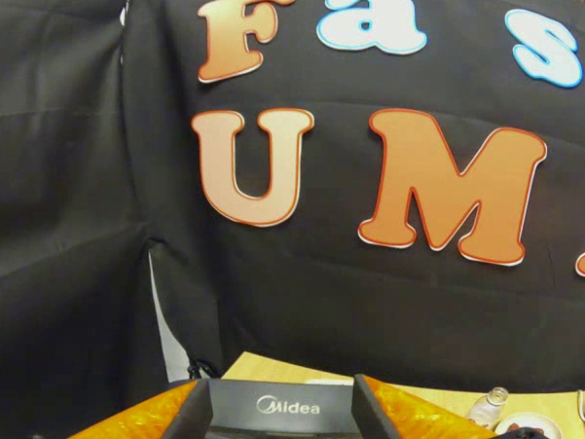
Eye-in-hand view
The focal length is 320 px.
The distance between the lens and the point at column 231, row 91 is 27.1 inches.
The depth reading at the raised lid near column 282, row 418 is 5.6 inches.
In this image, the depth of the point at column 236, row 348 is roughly 39.5 inches.
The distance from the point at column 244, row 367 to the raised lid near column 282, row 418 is 25.8 inches.
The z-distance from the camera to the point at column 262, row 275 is 31.2 inches.
